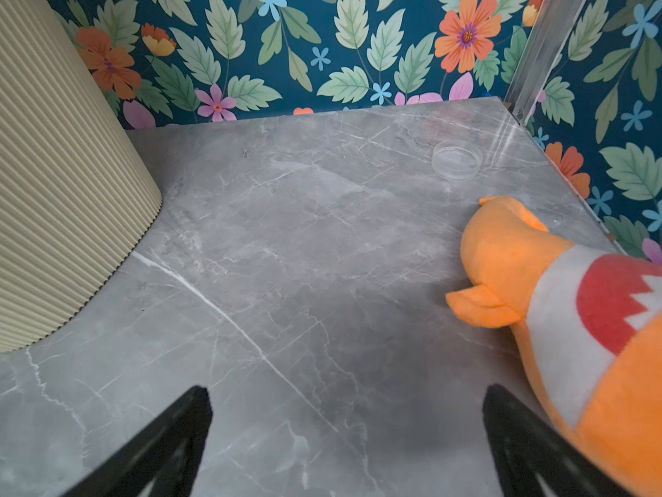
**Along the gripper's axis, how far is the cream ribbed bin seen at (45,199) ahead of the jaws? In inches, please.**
around 5.0 inches

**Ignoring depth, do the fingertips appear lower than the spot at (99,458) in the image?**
no

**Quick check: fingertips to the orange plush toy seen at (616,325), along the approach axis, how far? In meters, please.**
around 0.040 meters

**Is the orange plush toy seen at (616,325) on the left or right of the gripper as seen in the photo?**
right

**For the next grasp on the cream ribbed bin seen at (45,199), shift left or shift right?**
left

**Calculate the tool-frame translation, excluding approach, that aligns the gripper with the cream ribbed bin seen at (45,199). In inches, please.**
left: 8.3 inches, up: 1.0 inches

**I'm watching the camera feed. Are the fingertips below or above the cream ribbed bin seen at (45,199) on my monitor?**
below

